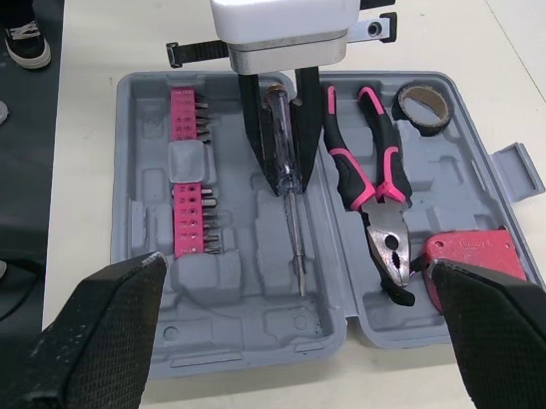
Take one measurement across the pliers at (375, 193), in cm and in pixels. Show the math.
Physical size ≈ 4.5 cm
Edge pixels: (343, 202), (409, 184)
Apparent size = √((409 - 343)² + (202 - 184)²) = 68 px
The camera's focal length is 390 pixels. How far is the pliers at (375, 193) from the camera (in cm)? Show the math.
Depth = focal length · physical size / apparent size = 390 · 4.5 / 68 = 25.8 cm
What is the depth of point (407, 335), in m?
0.212
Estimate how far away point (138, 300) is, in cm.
8.1
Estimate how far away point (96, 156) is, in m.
0.257
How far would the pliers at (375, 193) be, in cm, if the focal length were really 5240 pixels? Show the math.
Depth = focal length · physical size / apparent size = 5240 · 4.5 / 68 = 346.8 cm
